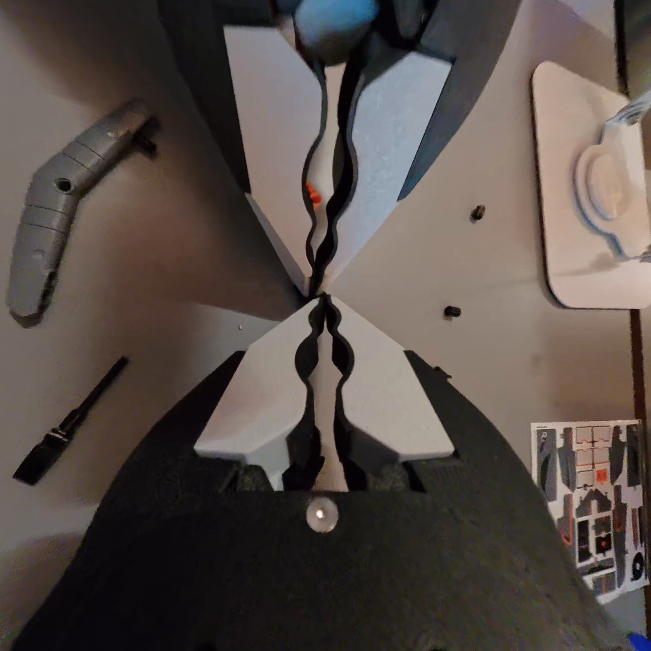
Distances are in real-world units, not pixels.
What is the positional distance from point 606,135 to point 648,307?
7.07 inches

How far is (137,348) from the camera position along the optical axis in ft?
0.426

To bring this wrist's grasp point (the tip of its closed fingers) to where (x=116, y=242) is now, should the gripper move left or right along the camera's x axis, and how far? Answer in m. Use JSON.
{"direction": "left", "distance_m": 0.100}

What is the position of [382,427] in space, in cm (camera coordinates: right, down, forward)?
(1.4, 2.6, 6.9)

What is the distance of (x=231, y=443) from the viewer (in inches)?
2.57

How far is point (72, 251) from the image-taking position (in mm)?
123

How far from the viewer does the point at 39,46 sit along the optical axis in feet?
0.407

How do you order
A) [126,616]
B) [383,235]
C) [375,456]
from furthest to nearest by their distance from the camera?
[383,235] > [375,456] > [126,616]

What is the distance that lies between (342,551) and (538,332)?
25.5 cm

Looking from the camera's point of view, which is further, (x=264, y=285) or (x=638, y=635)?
(x=638, y=635)

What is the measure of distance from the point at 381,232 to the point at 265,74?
12.0cm

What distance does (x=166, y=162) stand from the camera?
139mm

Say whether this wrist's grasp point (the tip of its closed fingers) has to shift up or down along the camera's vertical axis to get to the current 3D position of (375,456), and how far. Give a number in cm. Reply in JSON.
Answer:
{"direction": "down", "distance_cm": 4.8}

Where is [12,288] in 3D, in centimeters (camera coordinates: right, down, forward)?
(-12.6, -1.5, 11.0)

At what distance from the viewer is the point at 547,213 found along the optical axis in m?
0.236

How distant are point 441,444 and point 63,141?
0.195 meters

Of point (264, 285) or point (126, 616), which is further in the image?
point (264, 285)

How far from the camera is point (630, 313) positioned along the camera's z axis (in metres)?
0.277

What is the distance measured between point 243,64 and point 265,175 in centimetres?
2.8

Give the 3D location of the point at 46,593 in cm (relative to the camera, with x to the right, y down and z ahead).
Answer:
(-11.5, 11.0, 11.2)

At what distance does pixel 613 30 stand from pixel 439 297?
0.400 meters

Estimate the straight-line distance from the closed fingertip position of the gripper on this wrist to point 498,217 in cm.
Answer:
17.2

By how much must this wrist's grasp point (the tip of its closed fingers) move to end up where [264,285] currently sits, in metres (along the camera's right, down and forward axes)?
(-0.035, -0.007, 0.000)

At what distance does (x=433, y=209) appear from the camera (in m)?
0.198

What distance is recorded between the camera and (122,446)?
0.410 ft

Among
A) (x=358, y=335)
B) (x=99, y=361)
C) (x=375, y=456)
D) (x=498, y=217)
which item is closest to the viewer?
(x=375, y=456)

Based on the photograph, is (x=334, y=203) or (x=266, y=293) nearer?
(x=334, y=203)
